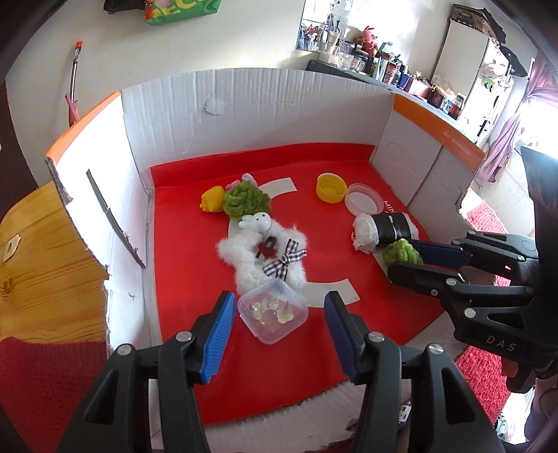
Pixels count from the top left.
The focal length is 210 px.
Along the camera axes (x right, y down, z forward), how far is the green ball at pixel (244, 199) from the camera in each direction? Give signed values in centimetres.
(-2.6, -3.1, 15.8)

